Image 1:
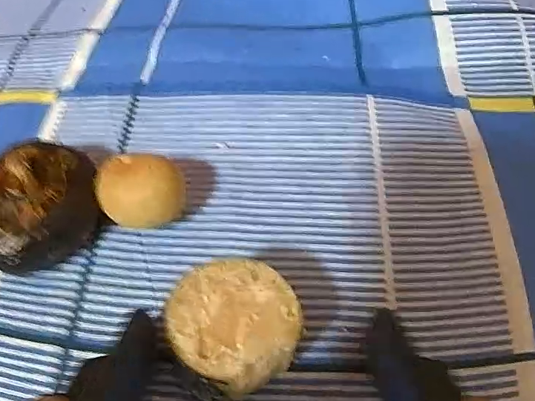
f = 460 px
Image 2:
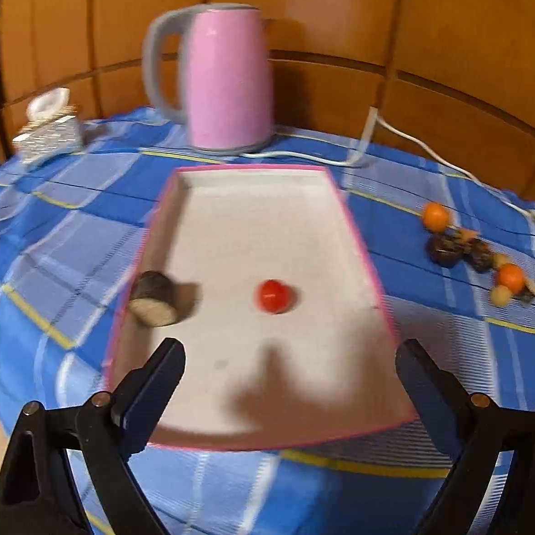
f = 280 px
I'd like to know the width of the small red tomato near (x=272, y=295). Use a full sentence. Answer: Measured across, the small red tomato near (x=272, y=295) comes to 2.6 cm.
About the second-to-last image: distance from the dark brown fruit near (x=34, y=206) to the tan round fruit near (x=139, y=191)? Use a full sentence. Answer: The dark brown fruit near (x=34, y=206) and the tan round fruit near (x=139, y=191) sit about 3.4 cm from each other.
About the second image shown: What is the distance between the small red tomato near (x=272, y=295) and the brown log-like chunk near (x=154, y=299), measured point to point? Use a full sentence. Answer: The distance from the small red tomato near (x=272, y=295) to the brown log-like chunk near (x=154, y=299) is 8.5 cm.
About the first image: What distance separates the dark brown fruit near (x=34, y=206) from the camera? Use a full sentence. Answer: The dark brown fruit near (x=34, y=206) is at a depth of 12.8 cm.
